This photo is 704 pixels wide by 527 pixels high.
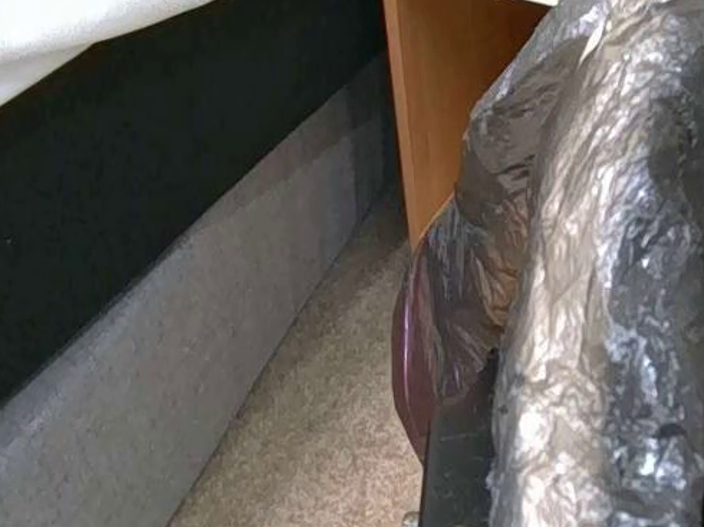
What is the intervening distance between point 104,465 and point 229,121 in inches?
6.92

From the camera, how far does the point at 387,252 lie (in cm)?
62.1

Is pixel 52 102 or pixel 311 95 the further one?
pixel 311 95

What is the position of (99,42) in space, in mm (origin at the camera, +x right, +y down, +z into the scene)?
(-121, -81, 381)

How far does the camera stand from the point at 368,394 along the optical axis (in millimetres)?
526

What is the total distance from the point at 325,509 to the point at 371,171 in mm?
251

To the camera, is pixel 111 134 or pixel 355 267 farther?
pixel 355 267

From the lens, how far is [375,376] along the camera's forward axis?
53.8 cm

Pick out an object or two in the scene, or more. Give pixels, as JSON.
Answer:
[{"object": "folded black bag liner", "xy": [630, 283]}]

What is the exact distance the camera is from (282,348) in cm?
56.9

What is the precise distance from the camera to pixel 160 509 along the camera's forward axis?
0.48 metres

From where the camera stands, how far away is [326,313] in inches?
22.97

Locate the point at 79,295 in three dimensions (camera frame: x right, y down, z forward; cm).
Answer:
(-14.6, 1.4, 41.7)

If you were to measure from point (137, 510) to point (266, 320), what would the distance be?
13.8 cm

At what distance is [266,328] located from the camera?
1.816 ft

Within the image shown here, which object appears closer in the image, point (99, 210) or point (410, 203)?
point (99, 210)

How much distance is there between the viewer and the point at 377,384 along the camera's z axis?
534mm

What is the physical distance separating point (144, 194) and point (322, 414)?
0.17 metres
